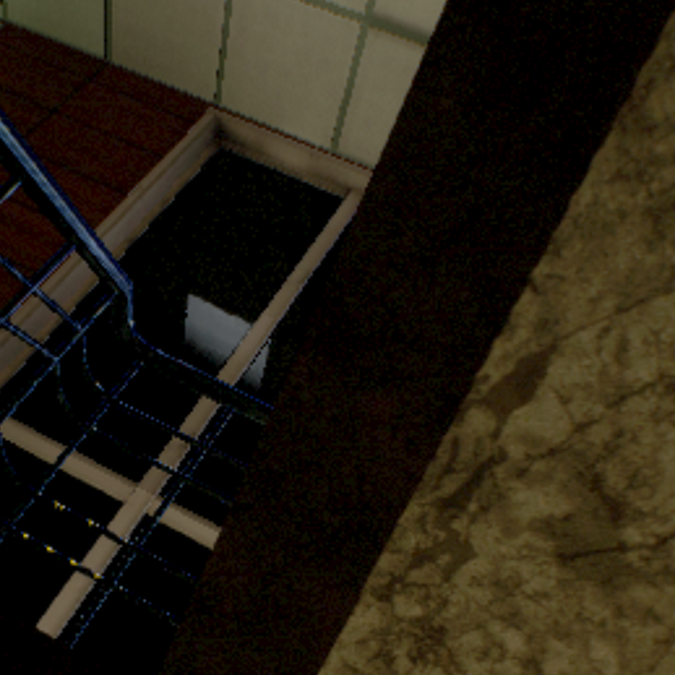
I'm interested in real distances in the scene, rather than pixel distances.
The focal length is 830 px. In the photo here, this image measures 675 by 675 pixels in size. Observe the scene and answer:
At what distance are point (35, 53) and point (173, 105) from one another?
1.27m

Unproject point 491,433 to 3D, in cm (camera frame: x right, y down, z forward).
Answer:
(19, 14, 116)

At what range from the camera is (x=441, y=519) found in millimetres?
1185

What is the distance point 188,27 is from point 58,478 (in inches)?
146

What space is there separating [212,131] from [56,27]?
62.8 inches

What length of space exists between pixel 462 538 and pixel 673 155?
0.52 m

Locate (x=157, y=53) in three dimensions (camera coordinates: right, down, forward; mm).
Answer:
(-1455, -2131, 6873)

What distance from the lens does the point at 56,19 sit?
702 cm

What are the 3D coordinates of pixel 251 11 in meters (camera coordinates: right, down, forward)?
(-0.68, -2.20, 6.40)

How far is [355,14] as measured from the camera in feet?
20.3

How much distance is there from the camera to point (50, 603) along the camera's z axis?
159 inches

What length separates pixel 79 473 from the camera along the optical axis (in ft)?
15.1

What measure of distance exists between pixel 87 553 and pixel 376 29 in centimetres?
396

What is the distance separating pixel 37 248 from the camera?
553 cm

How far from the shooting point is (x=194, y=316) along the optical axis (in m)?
5.67

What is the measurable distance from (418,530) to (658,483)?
301 mm

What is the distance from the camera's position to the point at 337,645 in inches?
49.0

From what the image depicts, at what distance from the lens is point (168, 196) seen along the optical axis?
640cm
